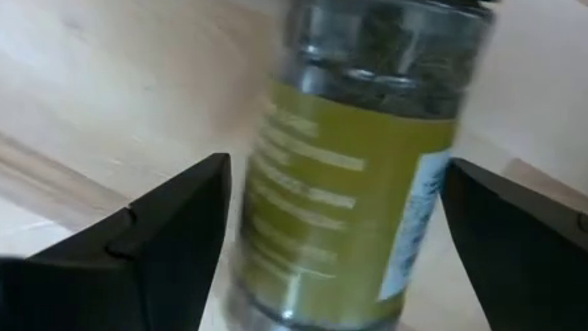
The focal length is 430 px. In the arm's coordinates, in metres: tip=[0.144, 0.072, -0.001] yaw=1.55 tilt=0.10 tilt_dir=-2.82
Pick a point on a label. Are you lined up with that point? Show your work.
Label: at (346, 162)
Spot straight below the gripper: (341, 174)
Error right in the image ~ -0.001 m
Error up in the image ~ 0.014 m
Image right, in the arm's axes = (cos(yaw), sin(yaw)) = (cos(1.55), sin(1.55)) = (0.021, 1.000)
Image up, in the arm's axes = (-sin(yaw), cos(yaw)) = (-1.000, 0.021)
Move = error right * image right + error up * image up = -0.001 * (0.021, 1.000) + 0.014 * (-1.000, 0.021) = (-0.014, -0.001) m
Goal = tip + move = (0.144, 0.072) + (-0.014, -0.001) = (0.130, 0.071) m
Distance to move = sqrt((-0.014)**2 + (-0.001)**2) = 0.014 m
Lined up (within 0.02 m)? 0.014 < 0.02, so yes
